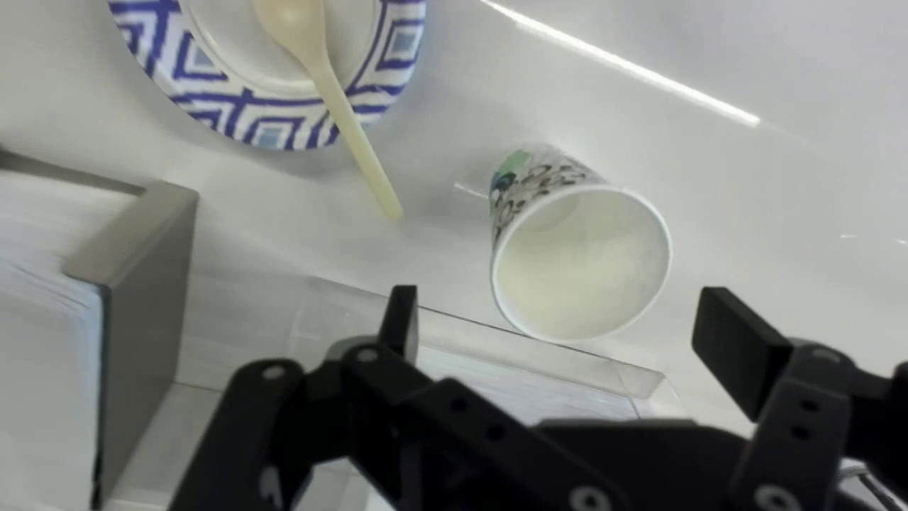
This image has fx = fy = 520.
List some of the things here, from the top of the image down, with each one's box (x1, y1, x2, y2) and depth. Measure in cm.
- blue patterned paper plate: [109, 0, 426, 150]; 26.1 cm
- white paper cup: [489, 145, 672, 344]; 30.4 cm
- gray napkin holder: [0, 153, 199, 510]; 26.1 cm
- white napkin stack: [0, 170, 135, 510]; 22.8 cm
- clear plastic container: [286, 278, 686, 424]; 41.4 cm

